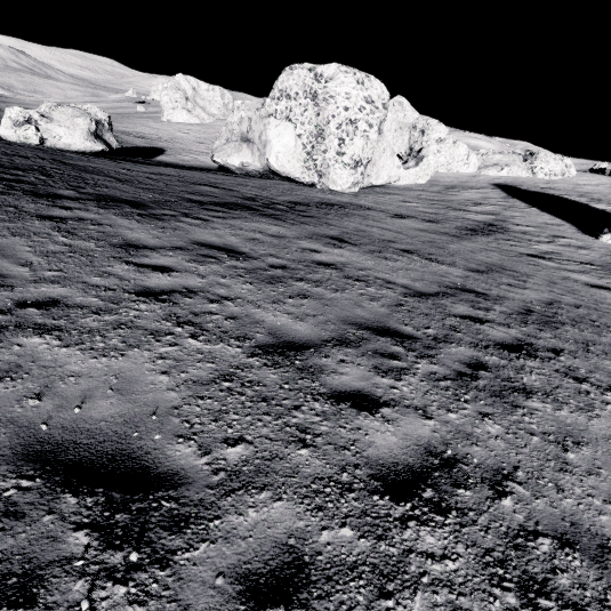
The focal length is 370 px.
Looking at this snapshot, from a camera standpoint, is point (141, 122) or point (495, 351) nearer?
point (495, 351)

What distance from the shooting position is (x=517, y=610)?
2355 mm

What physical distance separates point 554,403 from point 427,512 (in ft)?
9.82

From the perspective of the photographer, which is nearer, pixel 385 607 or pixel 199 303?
pixel 385 607

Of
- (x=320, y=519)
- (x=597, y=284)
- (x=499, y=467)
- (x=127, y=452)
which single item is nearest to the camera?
(x=320, y=519)

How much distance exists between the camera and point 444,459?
344cm

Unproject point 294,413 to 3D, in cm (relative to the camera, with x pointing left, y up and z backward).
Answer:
(11, -105, -359)

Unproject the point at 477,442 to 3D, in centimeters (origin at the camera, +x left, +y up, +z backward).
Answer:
(-176, -139, -375)

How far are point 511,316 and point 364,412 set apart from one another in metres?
5.40

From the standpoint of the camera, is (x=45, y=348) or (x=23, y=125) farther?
(x=23, y=125)

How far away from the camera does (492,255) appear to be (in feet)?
44.2

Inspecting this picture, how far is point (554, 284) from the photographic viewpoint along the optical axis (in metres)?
11.1

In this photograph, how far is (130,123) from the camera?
52.8m

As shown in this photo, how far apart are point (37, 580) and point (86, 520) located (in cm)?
35

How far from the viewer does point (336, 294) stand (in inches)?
267

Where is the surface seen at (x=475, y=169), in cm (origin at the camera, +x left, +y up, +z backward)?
(-1782, 1427, -3758)

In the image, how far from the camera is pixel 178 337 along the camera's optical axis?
439cm

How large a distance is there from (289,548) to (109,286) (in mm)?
4322

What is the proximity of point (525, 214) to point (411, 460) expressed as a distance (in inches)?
1011

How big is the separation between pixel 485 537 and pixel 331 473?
1.22 meters

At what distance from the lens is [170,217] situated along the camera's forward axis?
9490mm

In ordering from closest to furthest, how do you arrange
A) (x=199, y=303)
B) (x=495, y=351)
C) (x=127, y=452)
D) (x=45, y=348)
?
(x=127, y=452), (x=45, y=348), (x=199, y=303), (x=495, y=351)

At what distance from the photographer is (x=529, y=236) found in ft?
59.7
